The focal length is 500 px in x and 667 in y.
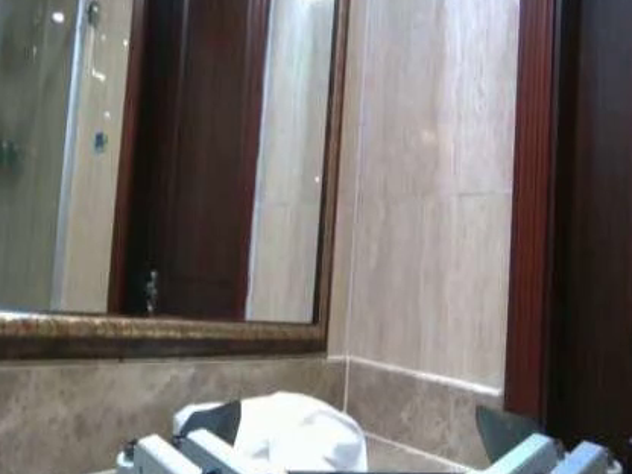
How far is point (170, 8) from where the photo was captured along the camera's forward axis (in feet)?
5.898

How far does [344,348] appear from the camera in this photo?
109.5 centimetres

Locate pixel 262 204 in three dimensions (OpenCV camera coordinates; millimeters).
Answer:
(-144, -64, 1326)

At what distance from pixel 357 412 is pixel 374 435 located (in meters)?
0.058

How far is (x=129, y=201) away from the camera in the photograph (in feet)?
5.663

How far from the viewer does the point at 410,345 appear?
99.7 centimetres

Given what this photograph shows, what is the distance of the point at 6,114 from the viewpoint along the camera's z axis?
1.981m

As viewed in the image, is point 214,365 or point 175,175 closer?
point 214,365

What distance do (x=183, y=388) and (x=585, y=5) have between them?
2.920 ft

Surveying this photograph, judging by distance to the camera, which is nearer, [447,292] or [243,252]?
[447,292]

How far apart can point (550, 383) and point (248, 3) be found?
3.870 ft

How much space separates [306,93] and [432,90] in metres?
0.362

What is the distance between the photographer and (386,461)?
887mm

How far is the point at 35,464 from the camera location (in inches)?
25.22

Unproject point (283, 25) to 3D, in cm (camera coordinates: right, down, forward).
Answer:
(-8.8, -42.7, 134.7)

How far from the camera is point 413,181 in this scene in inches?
40.95

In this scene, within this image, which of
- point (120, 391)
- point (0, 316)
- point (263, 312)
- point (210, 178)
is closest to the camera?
point (0, 316)

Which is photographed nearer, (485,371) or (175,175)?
(485,371)

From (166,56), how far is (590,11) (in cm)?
138.2

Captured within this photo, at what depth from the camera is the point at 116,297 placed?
1.704 metres

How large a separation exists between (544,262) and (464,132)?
26.0cm

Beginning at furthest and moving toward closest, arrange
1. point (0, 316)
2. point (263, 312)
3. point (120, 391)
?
point (263, 312) > point (120, 391) > point (0, 316)

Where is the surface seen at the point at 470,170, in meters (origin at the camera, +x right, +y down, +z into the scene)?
(0.301, -0.097, 0.963)
